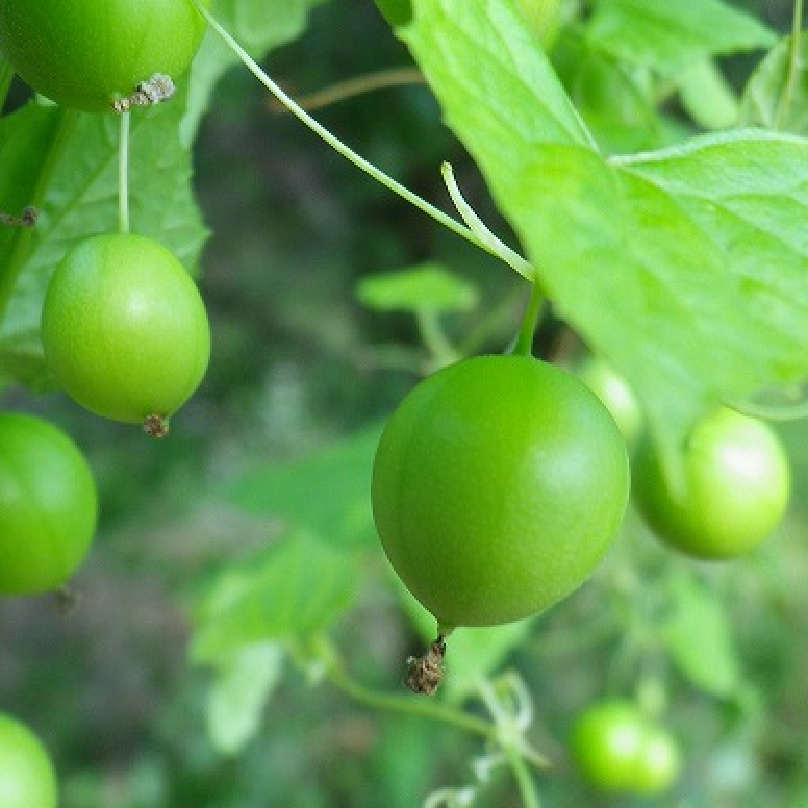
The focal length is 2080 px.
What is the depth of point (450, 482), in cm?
17.4
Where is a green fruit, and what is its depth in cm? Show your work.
Position in the image: (498, 488)
Endpoints: (440, 625), (552, 367)
Size in the image = sqrt((552 - 440)^2 + (625 - 367)^2) = 281 px
Actual size: about 2.4 cm
Distance from the camera = focal length * actual size / size in the image = 2080 * 2.4 / 281 = 17.8 cm
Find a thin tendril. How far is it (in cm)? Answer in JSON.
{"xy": [336, 142], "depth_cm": 18.1}
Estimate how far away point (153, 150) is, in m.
0.224
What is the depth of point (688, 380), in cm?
14.3
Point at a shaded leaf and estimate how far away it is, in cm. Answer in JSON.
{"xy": [663, 217], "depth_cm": 16.1}
